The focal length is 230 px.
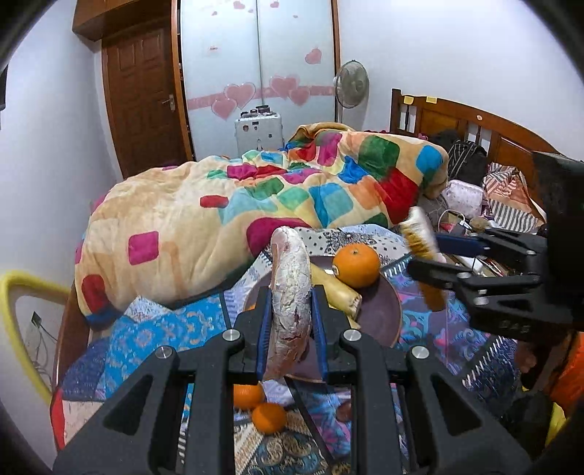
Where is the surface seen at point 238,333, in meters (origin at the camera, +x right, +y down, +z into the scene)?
(-0.020, 0.036, 0.075)

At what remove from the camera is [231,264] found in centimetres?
45.4

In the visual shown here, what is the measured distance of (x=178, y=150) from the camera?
2.16m

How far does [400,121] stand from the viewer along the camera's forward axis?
55.09 inches

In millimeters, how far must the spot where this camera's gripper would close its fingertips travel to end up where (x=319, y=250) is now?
308

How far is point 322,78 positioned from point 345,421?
7.758 ft

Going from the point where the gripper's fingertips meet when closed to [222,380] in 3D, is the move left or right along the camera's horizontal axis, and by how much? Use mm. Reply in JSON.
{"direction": "left", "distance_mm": 20}

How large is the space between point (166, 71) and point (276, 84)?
125.3cm

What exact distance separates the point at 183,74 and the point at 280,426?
213.4cm

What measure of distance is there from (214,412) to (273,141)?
174.1 centimetres

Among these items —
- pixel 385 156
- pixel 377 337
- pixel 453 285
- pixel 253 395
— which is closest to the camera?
pixel 453 285

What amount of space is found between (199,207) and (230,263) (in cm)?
19.9

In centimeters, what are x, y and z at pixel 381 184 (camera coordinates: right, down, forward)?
(28.0, -16.1, 66.0)

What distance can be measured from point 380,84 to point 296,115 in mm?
839

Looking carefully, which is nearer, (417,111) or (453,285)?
(453,285)

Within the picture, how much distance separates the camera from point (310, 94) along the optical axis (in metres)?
1.83

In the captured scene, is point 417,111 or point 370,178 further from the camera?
point 417,111

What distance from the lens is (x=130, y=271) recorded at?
0.43 m

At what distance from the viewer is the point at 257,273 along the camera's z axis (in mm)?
438

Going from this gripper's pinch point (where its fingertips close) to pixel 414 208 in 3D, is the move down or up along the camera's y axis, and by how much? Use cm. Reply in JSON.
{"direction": "up", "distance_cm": 5.6}

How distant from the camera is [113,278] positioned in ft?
1.43

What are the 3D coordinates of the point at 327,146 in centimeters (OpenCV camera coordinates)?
(14.3, -36.9, 87.6)

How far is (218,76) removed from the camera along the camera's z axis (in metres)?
1.48

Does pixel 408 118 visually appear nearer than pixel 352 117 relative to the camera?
Yes

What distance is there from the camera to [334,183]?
65.9 cm

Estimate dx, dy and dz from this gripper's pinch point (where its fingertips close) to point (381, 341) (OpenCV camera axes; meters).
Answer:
(0.099, 0.082, 0.084)

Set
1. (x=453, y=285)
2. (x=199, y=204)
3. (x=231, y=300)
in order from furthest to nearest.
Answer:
(x=199, y=204)
(x=231, y=300)
(x=453, y=285)
